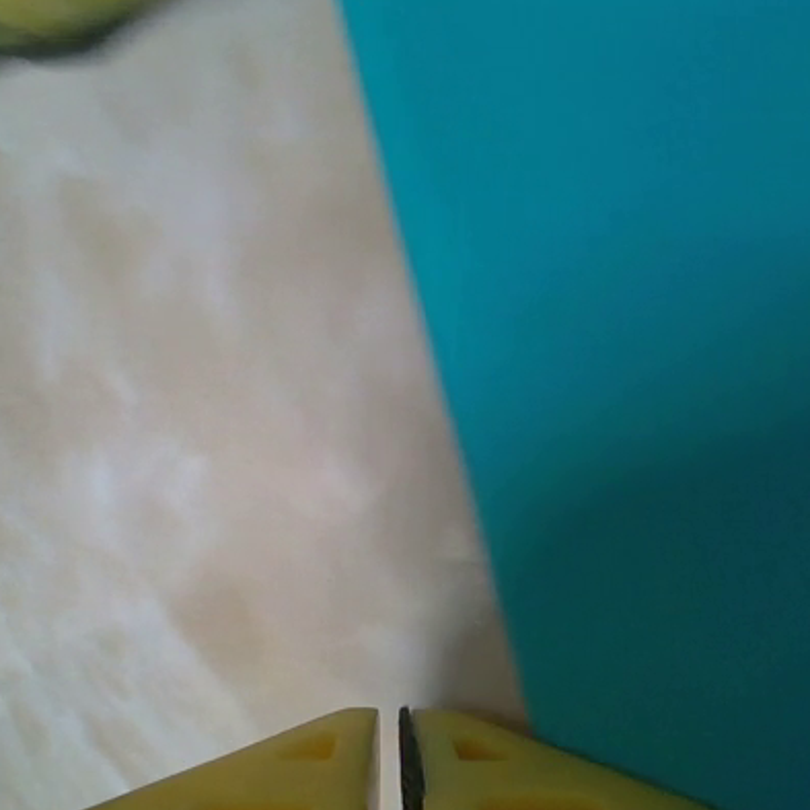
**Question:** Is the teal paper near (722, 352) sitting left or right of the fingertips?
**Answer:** Right

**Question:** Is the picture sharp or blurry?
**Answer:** Somewhat blurry

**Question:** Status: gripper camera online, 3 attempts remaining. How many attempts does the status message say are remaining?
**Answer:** There are 3 attempts remaining.

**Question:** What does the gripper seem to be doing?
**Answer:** Possibly reaching towards a flat surface

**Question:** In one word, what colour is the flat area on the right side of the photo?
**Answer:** Teal

